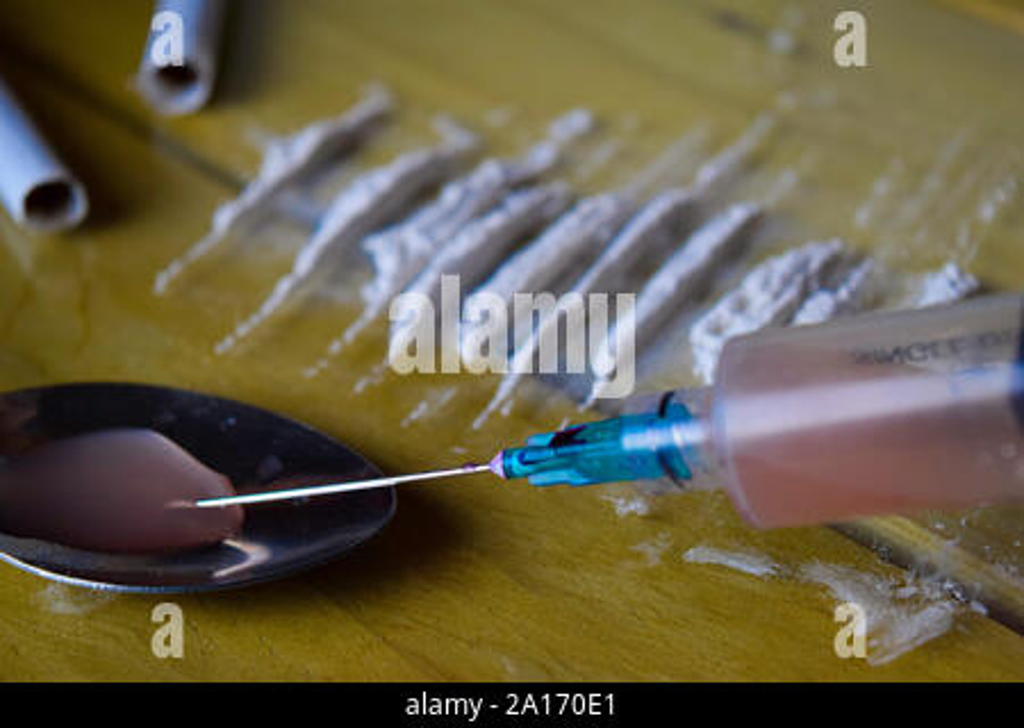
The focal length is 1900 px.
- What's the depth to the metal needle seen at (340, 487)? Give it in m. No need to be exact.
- 0.18 m
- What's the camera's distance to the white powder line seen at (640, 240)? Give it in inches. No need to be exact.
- 8 in
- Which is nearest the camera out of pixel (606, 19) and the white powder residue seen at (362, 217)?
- the white powder residue seen at (362, 217)
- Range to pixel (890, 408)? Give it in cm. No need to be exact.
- 16 cm
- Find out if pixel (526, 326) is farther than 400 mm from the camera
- no
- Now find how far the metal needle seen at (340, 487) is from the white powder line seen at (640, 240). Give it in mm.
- 54 mm
